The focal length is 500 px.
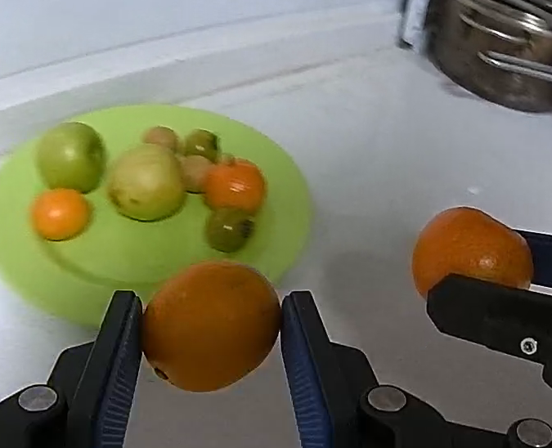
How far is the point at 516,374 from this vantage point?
276 mm

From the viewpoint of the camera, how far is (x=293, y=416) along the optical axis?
0.247 meters

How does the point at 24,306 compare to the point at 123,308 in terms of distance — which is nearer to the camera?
the point at 123,308

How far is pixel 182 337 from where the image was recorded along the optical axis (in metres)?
0.109

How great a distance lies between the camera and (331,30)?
20.89 inches

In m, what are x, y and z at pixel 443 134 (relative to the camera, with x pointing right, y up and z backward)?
(0.167, 0.085, -0.471)

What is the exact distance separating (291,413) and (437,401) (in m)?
0.083

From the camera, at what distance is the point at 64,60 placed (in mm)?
370

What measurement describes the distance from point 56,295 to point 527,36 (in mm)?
510

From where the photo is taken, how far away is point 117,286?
0.929ft

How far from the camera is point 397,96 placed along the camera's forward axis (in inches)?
20.50

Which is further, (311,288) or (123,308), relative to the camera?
(311,288)

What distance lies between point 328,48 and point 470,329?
464 mm

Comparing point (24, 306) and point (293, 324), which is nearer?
point (293, 324)

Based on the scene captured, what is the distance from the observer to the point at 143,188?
30.1cm

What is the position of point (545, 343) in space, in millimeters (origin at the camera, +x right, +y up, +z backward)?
(71, -32, -115)

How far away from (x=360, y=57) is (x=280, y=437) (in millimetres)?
477
